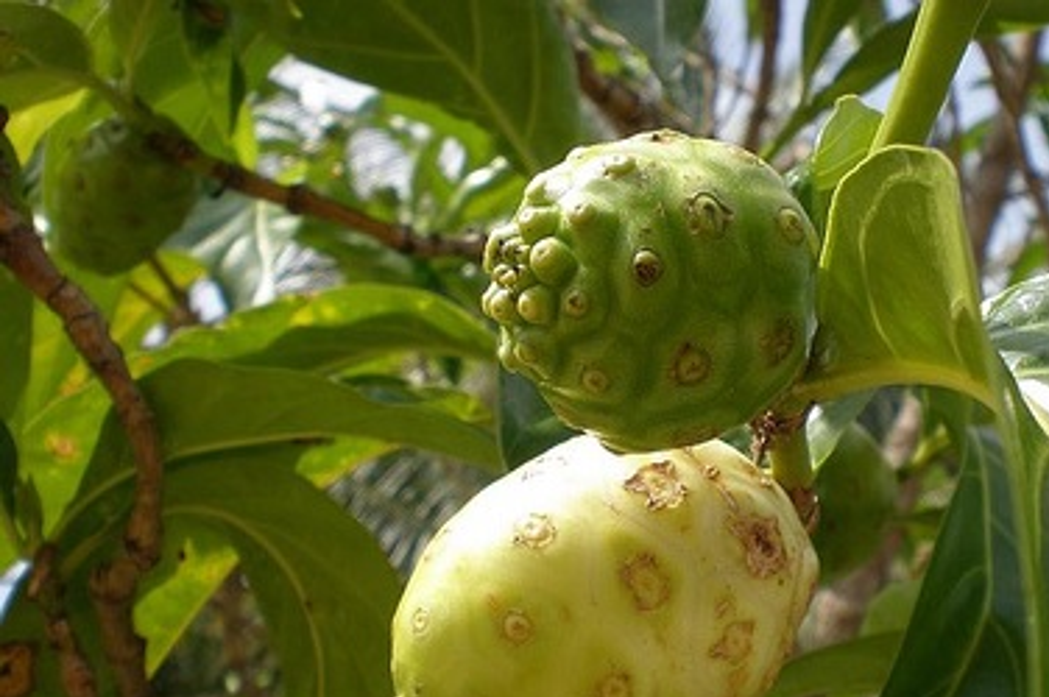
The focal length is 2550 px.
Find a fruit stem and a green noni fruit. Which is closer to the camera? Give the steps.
Fruit stem: at (790, 458), depth ≈ 52.6 cm
Green noni fruit: at (601, 609), depth ≈ 46.8 cm
Compare the depths: 46.8 < 52.6
Closer to the camera: green noni fruit
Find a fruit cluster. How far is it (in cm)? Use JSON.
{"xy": [634, 500], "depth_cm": 48.4}
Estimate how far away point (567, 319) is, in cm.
44.5
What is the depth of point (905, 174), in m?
0.431
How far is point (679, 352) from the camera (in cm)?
45.0
